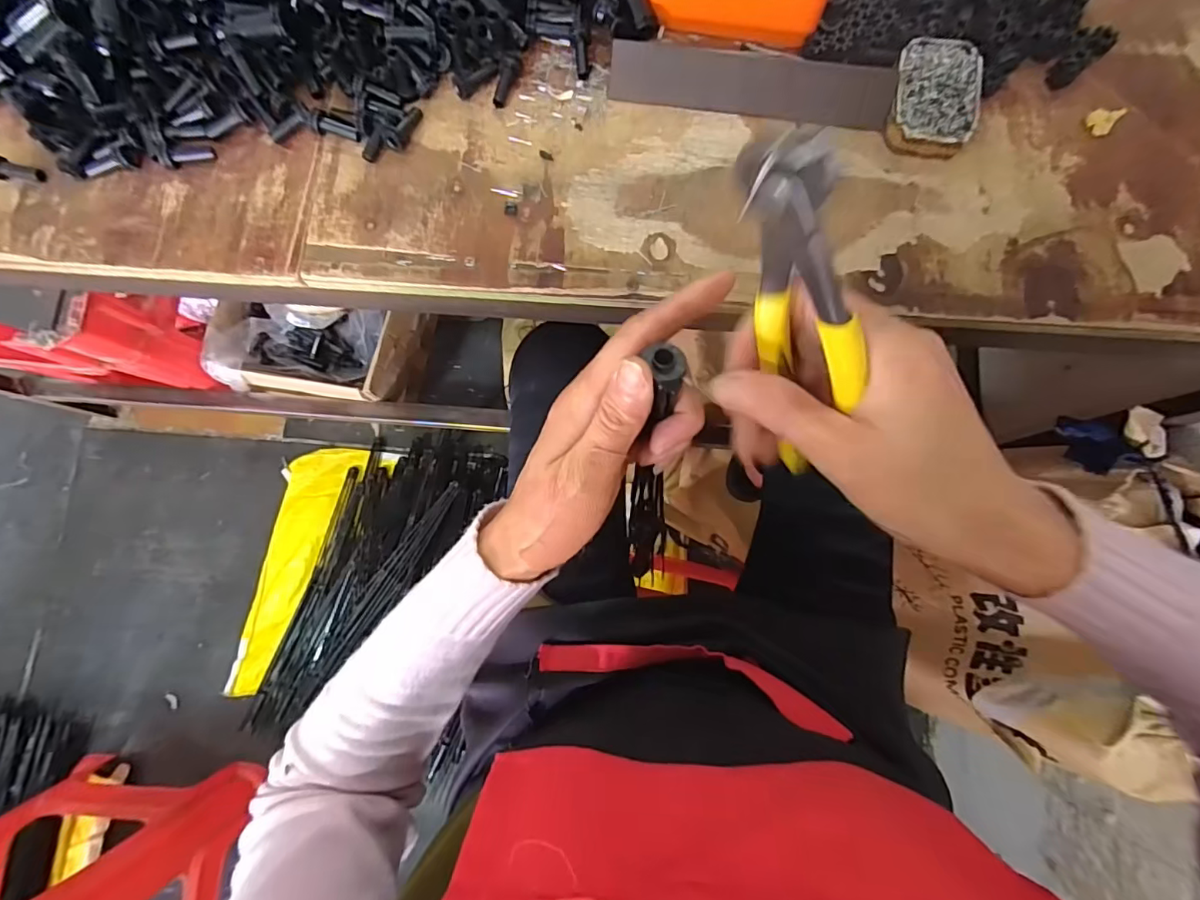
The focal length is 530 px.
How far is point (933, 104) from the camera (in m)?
0.395
